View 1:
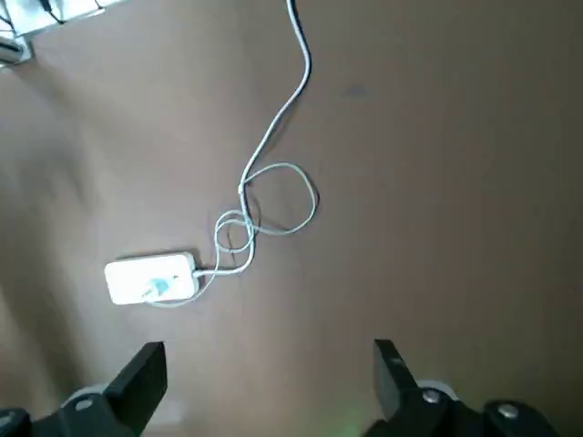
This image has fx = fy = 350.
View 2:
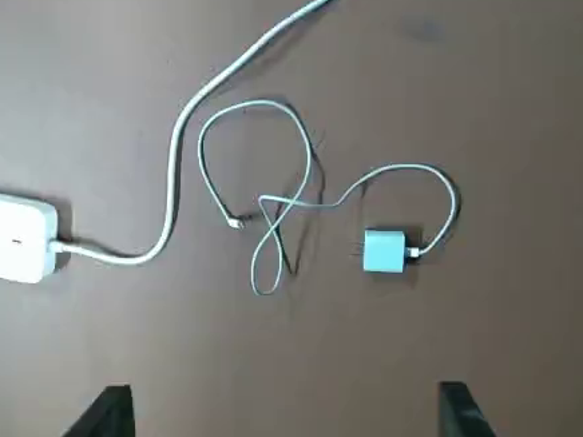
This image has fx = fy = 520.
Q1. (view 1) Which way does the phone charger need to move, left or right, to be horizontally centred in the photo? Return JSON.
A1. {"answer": "right"}

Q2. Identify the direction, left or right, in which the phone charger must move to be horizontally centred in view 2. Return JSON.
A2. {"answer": "left"}

